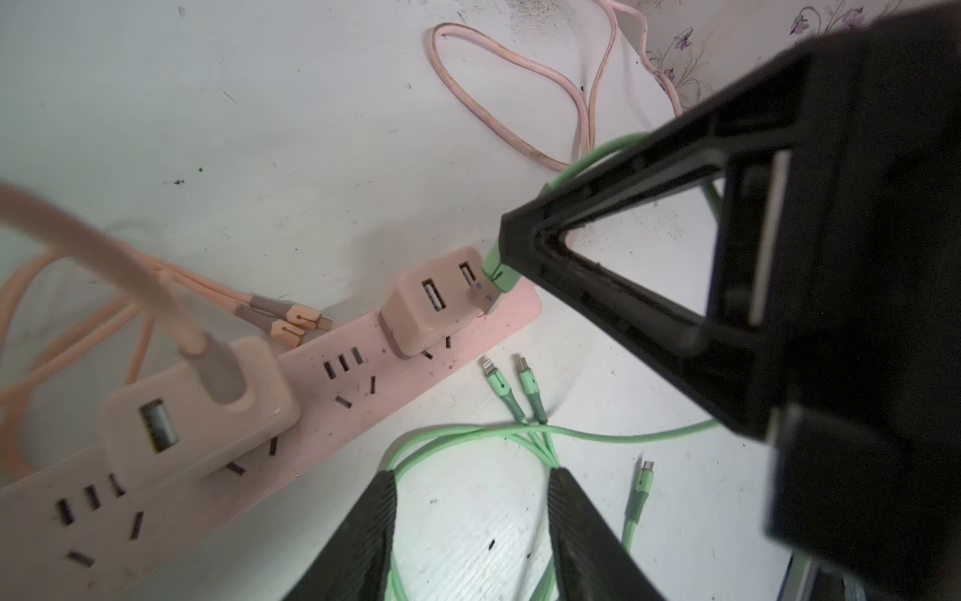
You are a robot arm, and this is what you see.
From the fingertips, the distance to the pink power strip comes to 0.12 m.
